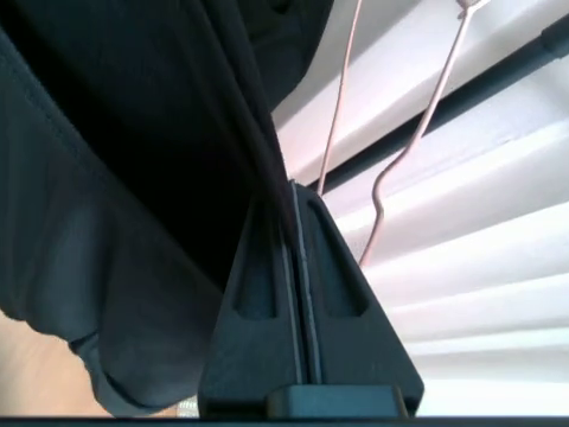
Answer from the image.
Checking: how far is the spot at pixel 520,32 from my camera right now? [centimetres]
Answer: around 48.0 cm
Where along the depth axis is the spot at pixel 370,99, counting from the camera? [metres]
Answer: around 0.624 m
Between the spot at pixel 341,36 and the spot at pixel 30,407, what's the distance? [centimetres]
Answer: around 104.2 cm
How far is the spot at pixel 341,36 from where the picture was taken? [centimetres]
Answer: around 54.9 cm
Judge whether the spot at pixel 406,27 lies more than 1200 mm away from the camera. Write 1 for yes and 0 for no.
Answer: 0
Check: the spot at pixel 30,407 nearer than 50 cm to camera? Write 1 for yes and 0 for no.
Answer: 0
